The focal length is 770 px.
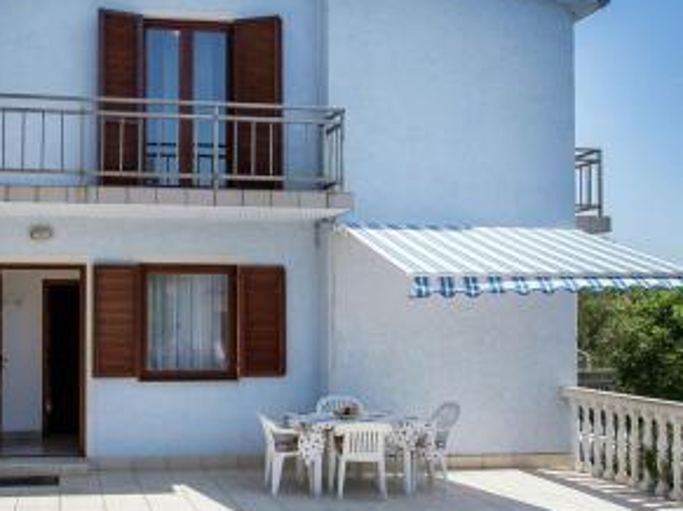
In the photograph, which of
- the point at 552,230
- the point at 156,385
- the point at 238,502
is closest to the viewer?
the point at 238,502

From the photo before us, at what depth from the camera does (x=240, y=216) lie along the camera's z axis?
47.4 feet

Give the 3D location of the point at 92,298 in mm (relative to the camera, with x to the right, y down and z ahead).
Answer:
(-4591, 792, 13747)

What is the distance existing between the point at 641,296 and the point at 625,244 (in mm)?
8803

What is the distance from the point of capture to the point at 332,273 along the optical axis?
15.2 meters

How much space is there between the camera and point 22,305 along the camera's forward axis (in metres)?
16.5

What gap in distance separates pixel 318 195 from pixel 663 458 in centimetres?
721

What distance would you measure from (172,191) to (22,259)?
3.13m

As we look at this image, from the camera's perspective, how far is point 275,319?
14.9m

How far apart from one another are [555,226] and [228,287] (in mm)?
6974

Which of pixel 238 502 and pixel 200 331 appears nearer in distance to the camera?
pixel 238 502

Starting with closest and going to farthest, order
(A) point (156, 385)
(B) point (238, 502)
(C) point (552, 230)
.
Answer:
(B) point (238, 502), (A) point (156, 385), (C) point (552, 230)

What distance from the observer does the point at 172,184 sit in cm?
1491

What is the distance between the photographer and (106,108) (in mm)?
14198

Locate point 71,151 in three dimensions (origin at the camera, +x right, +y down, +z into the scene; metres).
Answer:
(-5.08, -2.00, 14.05)

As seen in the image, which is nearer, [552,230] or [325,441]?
[325,441]

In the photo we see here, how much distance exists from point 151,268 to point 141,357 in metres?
1.70

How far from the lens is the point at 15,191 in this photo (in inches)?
477

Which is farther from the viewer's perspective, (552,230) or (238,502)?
(552,230)

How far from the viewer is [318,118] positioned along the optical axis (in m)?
15.7

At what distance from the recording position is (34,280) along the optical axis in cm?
1652

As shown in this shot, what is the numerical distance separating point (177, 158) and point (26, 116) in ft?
9.78

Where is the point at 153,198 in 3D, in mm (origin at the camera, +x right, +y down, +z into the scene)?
(-3233, -1001, 13044)
